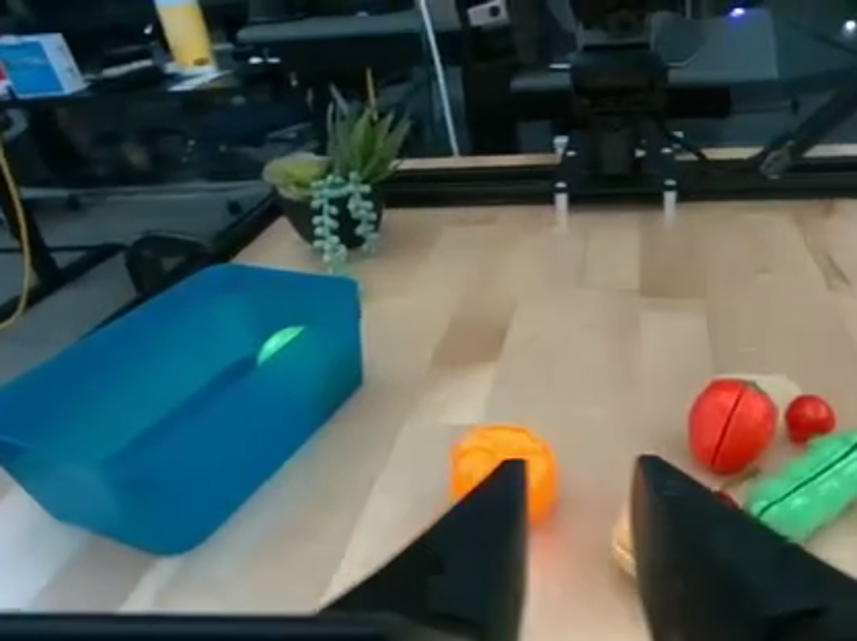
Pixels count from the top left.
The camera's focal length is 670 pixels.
Q: Turning the picture 90 degrees anticlockwise into portrait, which half would hold the blue tub at x=155, y=459, the bottom or top?
A: bottom
Q: If the green pea pod at x=804, y=496 were slid straight up to the top edge of the photo, would it still be in the left half?
A: no
Q: Would a small rightward step of the gripper, as seen by the wrist camera, shrink its side-to-side gap to the green pea pod at x=804, y=496?
A: yes
